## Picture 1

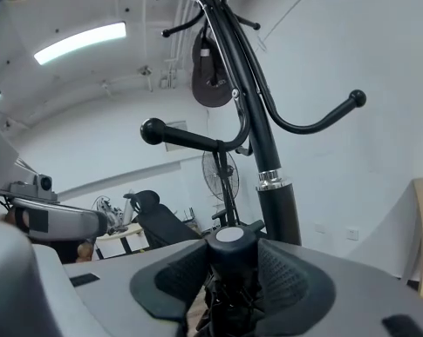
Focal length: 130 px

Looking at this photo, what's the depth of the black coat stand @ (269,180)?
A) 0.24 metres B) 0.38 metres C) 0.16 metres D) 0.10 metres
C

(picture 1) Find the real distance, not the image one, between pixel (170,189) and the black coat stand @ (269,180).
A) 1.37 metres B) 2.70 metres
B

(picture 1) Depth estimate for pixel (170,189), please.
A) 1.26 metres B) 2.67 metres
B

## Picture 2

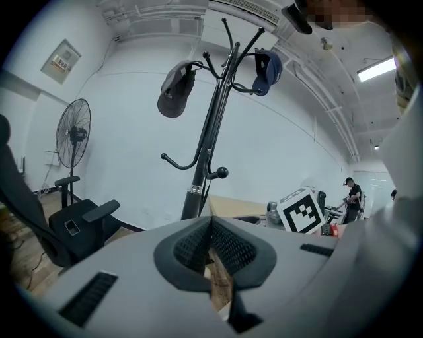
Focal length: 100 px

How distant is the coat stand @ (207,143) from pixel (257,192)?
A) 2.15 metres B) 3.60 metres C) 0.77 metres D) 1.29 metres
D

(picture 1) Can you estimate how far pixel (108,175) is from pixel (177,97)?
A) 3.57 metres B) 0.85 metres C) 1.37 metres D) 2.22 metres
D

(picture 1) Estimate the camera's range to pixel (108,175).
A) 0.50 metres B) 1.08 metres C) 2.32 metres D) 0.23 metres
C

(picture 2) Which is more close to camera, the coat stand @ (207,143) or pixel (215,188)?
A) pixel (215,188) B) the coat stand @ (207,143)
B

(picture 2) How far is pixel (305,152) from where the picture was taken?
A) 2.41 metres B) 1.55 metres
B

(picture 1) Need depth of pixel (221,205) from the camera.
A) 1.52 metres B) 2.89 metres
B

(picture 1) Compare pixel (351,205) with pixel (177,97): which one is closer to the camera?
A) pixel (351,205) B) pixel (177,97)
A

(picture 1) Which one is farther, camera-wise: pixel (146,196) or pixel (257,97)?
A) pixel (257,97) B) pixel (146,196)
B

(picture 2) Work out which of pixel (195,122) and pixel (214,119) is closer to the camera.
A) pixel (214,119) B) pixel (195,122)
A

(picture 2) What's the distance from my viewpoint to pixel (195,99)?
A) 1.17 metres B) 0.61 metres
A

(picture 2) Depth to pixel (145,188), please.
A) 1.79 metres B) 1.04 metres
B

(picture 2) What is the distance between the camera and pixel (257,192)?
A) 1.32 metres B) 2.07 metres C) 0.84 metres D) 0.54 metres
A

